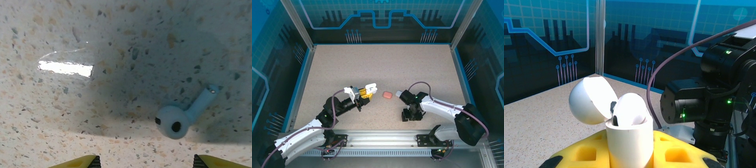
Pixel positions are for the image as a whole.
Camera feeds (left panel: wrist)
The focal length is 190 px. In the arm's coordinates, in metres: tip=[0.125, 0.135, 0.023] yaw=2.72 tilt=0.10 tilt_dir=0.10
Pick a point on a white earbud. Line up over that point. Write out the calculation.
White earbud: at (177, 121)
Where the gripper would land: (148, 142)
Gap right in the image ~ 0.014 m
Gap up in the image ~ 0.020 m
Image right, in the arm's axes = (cos(yaw), sin(yaw)) = (cos(2.72), sin(2.72)) = (-0.912, 0.409)
Image up, in the arm's axes = (-sin(yaw), cos(yaw)) = (-0.409, -0.912)
Move = gap right * image right + gap up * image up = 0.014 * (-0.912, 0.409) + 0.020 * (-0.409, -0.912) = (-0.021, -0.013) m
New position = tip + move = (0.125, 0.135) + (-0.021, -0.013) = (0.104, 0.122) m
Length of the move = sqrt((-0.021)**2 + (-0.013)**2) = 0.025 m
Already lined up (within 0.02 m)? 0.025 >= 0.02, so no
